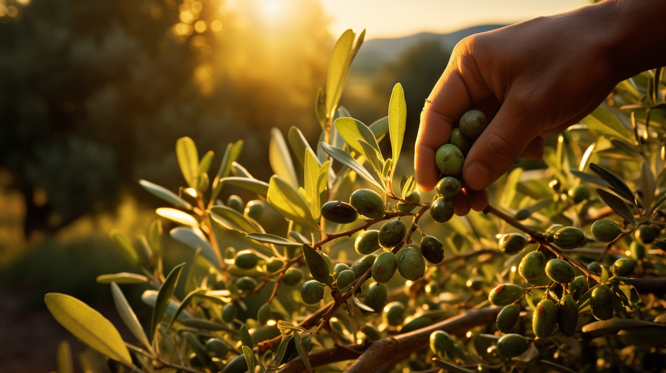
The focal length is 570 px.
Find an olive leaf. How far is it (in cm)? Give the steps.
Position in the image: (397, 120)
Edges: (395, 164), (398, 83)
Size in the image = √((398 - 395)² + (164 - 83)²) = 81 px
Actual size ≈ 4.5 cm
Distance = focal length × actual size / size in the image = 570 × 4.5 / 81 = 31.7 cm
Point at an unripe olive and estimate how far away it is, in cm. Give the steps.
Position in the image: (567, 315)
Edges: (567, 294), (567, 336)
Size in the image = 336 - 294 = 42 px
Actual size ≈ 2.2 cm
Distance = focal length × actual size / size in the image = 570 × 2.2 / 42 = 29.9 cm
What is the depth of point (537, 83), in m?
0.354
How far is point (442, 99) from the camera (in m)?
0.387
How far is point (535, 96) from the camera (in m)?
0.353
